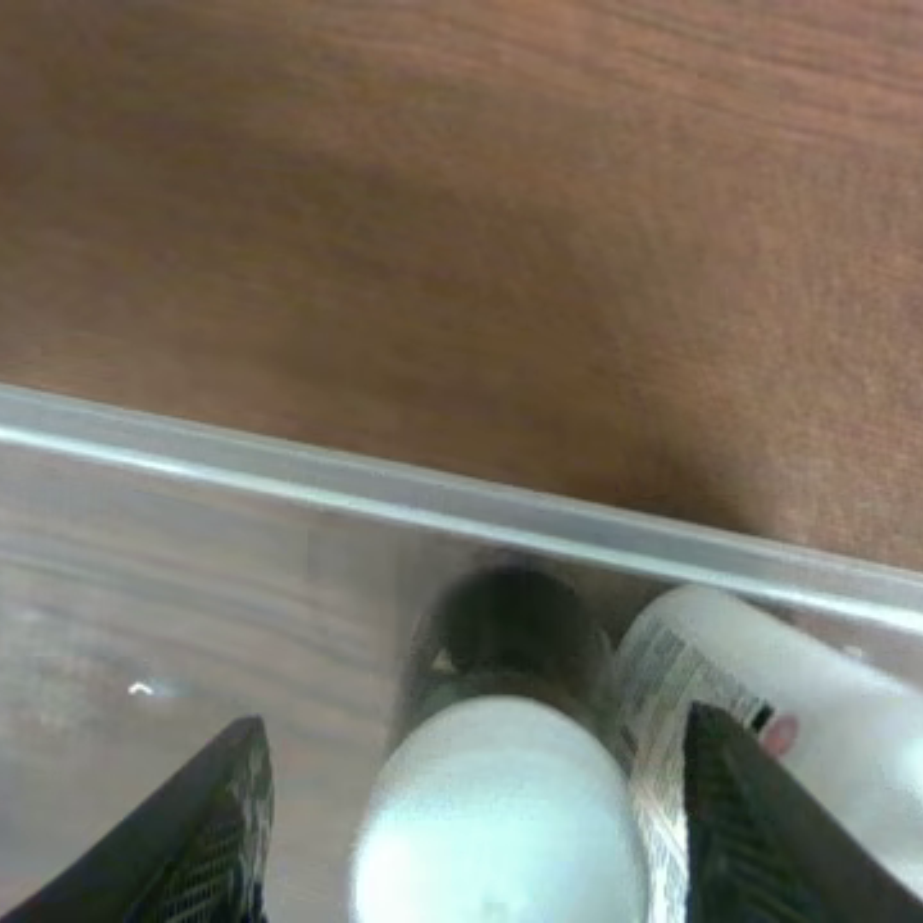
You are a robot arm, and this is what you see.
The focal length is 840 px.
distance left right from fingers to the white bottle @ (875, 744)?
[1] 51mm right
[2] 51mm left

1

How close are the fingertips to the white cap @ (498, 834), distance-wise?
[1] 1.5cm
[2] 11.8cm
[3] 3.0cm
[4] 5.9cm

1

